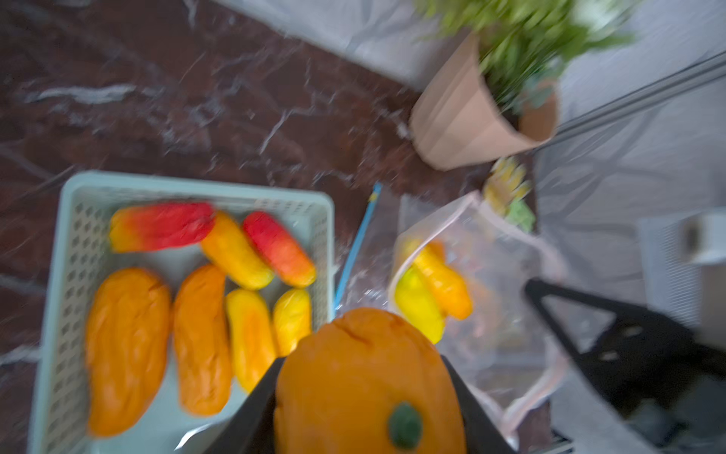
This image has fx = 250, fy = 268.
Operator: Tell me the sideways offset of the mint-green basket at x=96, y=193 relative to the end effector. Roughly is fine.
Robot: Roughly 26 cm to the left for the mint-green basket at x=96, y=193.
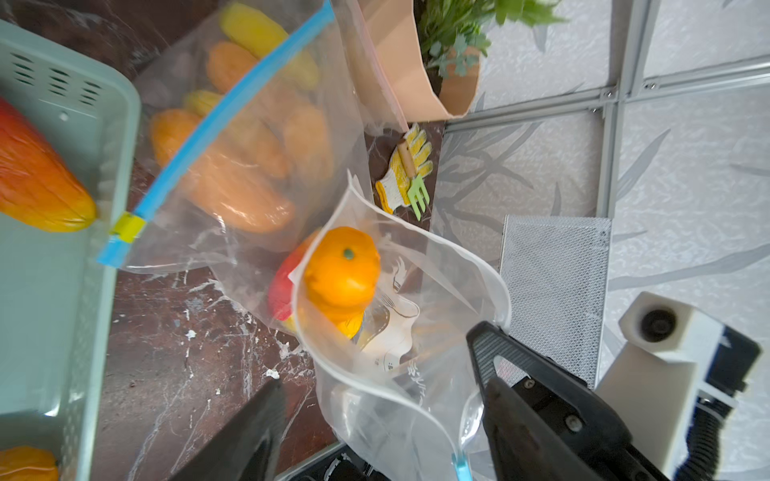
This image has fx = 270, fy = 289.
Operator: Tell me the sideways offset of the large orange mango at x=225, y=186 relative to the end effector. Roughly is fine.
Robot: Roughly 15 cm to the left for the large orange mango at x=225, y=186.
